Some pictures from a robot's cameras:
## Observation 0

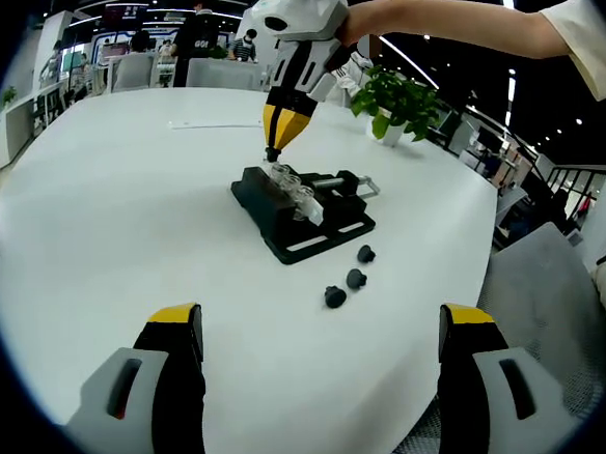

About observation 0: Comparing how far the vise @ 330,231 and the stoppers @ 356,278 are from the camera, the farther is the vise.
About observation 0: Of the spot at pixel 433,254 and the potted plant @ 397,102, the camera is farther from the potted plant @ 397,102.
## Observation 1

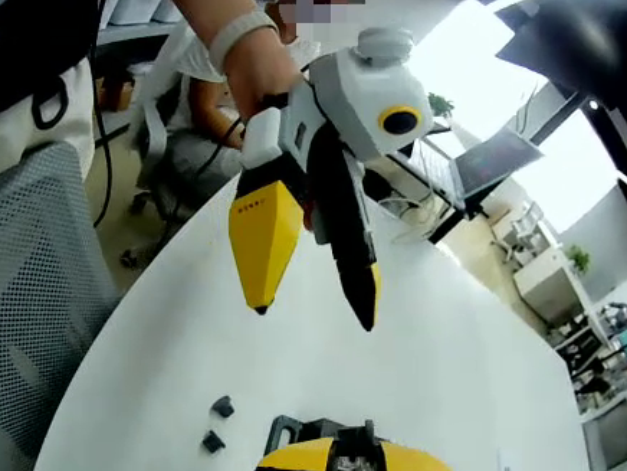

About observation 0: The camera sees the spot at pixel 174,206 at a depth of 0.22 m.
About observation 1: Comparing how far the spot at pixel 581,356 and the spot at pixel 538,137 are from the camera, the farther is the spot at pixel 581,356.
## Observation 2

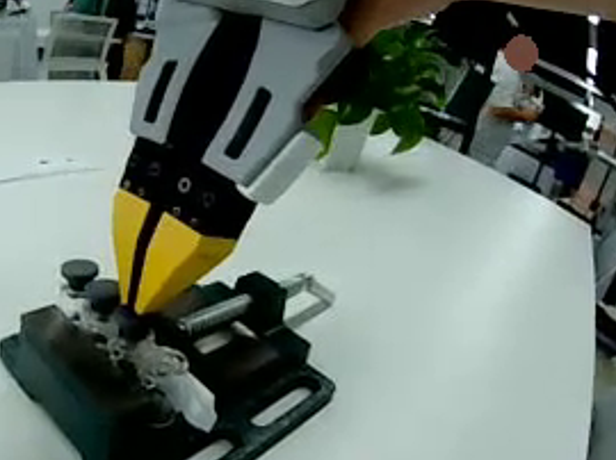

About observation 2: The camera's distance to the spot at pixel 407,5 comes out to 0.17 m.
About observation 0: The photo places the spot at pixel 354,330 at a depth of 0.17 m.
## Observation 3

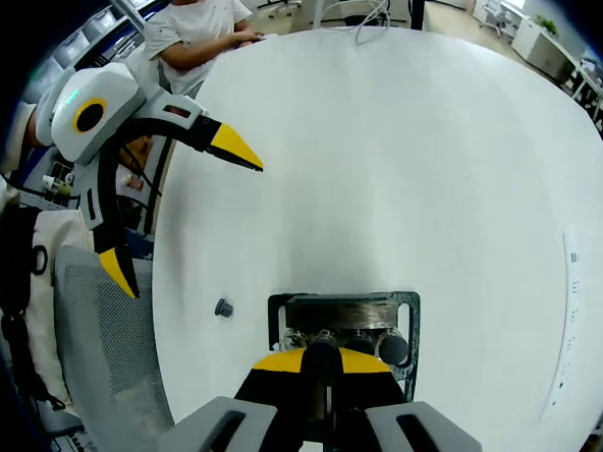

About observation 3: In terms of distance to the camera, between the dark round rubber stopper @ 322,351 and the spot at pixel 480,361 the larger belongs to the spot at pixel 480,361.
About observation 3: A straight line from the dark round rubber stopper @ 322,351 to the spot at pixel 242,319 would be 0.12 m long.
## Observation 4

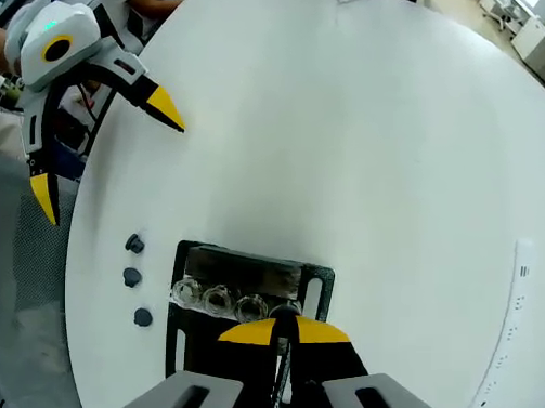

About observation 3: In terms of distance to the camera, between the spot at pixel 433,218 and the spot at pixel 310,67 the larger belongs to the spot at pixel 310,67.
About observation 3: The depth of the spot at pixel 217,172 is 0.26 m.
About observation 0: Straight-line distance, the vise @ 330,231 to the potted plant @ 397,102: 0.64 m.
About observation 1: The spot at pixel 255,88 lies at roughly 0.21 m from the camera.
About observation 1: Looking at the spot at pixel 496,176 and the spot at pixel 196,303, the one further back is the spot at pixel 496,176.
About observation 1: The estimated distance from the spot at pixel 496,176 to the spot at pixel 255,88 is 0.63 m.
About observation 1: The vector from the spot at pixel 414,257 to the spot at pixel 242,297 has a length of 0.40 m.
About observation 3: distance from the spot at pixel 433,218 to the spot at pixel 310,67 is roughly 0.29 m
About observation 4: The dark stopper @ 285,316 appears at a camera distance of 0.12 m.
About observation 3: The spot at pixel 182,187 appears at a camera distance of 0.27 m.
